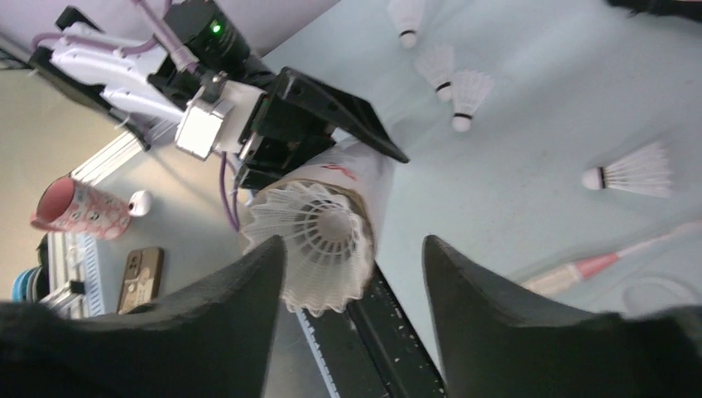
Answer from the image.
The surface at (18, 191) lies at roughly 1048mm from the camera.
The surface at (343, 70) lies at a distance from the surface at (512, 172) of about 349mm.
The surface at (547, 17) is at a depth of 539mm.
